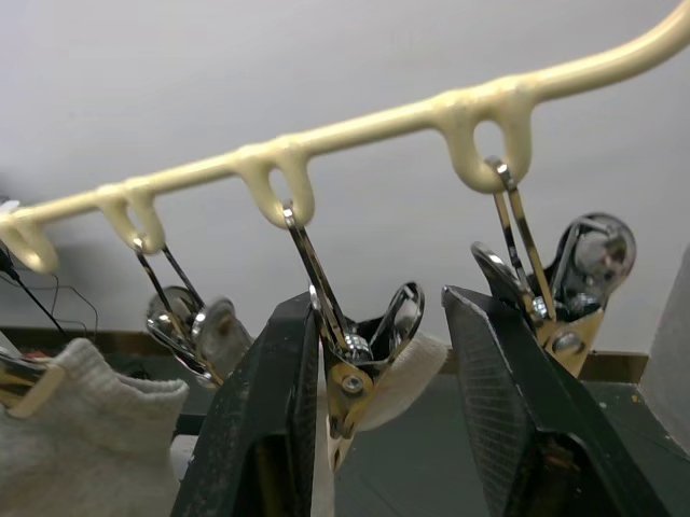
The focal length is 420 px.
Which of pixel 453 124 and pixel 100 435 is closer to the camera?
pixel 453 124

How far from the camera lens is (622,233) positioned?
0.292 feet

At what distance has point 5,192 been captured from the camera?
94.1cm

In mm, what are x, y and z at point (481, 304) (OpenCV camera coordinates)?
(27, 9, 84)

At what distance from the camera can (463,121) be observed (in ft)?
0.248

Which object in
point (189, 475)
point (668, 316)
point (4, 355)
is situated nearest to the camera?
point (189, 475)

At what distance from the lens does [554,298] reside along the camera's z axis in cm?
9.5

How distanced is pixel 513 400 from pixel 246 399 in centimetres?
4.1

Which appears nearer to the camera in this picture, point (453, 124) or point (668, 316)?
point (453, 124)

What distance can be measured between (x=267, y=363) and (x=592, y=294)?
7.3 cm

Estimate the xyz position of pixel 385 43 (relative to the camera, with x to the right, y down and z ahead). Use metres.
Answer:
(0.061, -0.337, 0.664)

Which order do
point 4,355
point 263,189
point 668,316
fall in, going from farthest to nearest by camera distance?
point 668,316 > point 4,355 > point 263,189

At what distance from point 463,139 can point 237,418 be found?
0.200 ft

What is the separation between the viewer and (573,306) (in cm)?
9.5

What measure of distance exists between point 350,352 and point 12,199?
1.151m

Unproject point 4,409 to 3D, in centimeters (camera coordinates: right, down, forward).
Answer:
(-11.0, 4.9, 13.4)

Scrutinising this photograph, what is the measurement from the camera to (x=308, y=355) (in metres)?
0.077

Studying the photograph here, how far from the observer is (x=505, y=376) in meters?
0.069

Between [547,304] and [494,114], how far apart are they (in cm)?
4.3

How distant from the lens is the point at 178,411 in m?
0.171

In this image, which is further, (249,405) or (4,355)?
(4,355)

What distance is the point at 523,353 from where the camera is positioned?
2.76 inches

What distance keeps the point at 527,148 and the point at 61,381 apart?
0.154m
